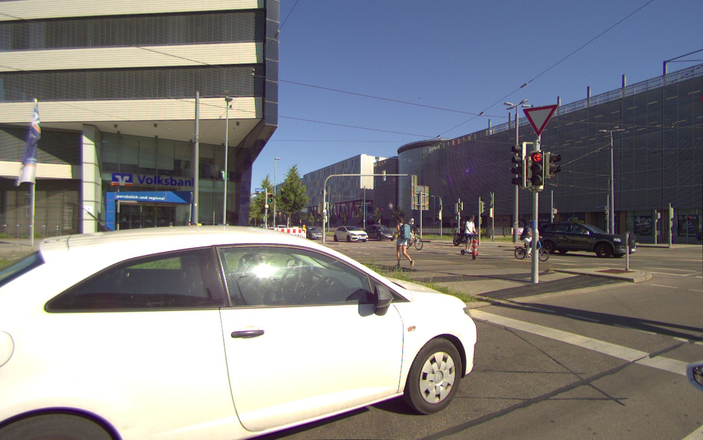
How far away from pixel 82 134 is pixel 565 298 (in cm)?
3212

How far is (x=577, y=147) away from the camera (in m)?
63.1

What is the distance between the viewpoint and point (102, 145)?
29.3 m

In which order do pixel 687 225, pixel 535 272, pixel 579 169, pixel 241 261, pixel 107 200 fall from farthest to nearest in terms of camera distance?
pixel 579 169 → pixel 687 225 → pixel 107 200 → pixel 535 272 → pixel 241 261

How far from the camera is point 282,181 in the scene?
3579cm

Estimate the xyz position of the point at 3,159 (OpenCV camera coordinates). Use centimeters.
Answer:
(-2619, -456, 2694)

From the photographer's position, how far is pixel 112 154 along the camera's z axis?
2949 cm

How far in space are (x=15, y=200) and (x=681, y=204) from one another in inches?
3011

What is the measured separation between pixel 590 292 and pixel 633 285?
1752 millimetres

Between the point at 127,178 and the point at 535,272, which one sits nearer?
the point at 535,272

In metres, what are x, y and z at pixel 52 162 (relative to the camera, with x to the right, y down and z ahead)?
(-23.36, -4.46, 27.89)

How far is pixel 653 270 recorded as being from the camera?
11.3 metres

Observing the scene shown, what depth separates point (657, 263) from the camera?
13285 mm

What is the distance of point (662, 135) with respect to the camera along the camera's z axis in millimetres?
52366

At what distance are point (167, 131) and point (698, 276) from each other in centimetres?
3268

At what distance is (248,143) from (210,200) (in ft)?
26.7

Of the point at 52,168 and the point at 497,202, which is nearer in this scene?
the point at 52,168

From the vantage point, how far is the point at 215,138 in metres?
31.7

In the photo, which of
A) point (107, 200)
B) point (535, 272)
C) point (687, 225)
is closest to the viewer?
point (535, 272)

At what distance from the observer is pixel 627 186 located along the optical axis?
2214 inches

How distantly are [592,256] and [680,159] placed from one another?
166ft

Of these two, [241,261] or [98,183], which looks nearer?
[241,261]

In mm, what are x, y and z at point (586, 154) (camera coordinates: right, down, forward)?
(39779, -11307, 61875)
